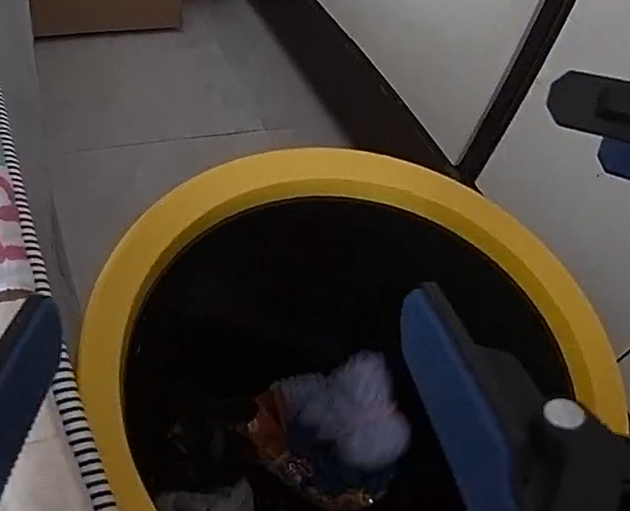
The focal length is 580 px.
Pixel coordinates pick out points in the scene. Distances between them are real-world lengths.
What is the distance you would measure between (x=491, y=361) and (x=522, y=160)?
76.9cm

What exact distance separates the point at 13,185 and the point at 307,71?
111.1 cm

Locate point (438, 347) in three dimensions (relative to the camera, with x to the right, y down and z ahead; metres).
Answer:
(0.023, 0.017, 0.104)

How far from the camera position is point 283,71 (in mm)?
1298

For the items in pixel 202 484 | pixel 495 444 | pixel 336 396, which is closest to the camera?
pixel 495 444

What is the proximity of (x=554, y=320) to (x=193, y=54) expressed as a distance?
1138mm

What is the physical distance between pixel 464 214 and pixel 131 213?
0.72m

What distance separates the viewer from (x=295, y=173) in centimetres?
31.6

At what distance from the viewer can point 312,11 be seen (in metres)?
1.17

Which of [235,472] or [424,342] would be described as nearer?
[424,342]

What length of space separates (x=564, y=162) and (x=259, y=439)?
55.6 cm

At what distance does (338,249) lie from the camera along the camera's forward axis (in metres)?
0.36

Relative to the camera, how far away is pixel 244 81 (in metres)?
1.24

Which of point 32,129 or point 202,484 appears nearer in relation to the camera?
point 32,129

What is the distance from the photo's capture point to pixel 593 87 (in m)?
0.17

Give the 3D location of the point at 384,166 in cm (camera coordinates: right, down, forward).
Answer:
(4.1, -5.1, 33.8)

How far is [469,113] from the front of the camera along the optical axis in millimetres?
866

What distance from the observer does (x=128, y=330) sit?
0.23m

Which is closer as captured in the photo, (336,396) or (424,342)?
(424,342)

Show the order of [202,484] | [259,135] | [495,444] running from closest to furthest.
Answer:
[495,444] < [202,484] < [259,135]

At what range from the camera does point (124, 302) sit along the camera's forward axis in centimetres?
23.6

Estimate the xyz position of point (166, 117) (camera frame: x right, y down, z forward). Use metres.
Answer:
(-0.296, -0.274, 1.109)

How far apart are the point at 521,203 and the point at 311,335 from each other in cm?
52.6
